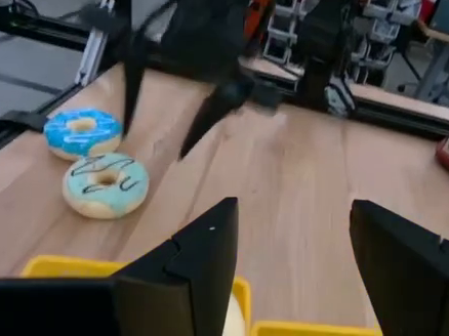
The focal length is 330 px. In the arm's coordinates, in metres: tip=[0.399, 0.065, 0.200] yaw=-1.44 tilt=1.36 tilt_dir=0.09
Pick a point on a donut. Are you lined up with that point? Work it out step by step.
Donut: pixel (106, 178)
Going straight down, the gripper lands: below the image
Offset right in the image ≈ -0.143 m
Offset up in the image ≈ 0.189 m
Image right, in the arm's axes = (cos(yaw), sin(yaw)) = (cos(-1.44), sin(-1.44)) = (0.130, -0.991)
Image up, in the arm's axes = (-sin(yaw), cos(yaw)) = (0.991, 0.130)
Move = offset right · image right + offset up · image up = -0.143 · (0.130, -0.991) + 0.189 · (0.991, 0.130) = (0.169, 0.166) m
New position = tip + move = (0.399, 0.065) + (0.169, 0.166) = (0.568, 0.231) m
Length of the move = √(0.169² + 0.166²) = 0.237 m
Lined up (within 0.02 m)? 0.237 ≥ 0.02, so no
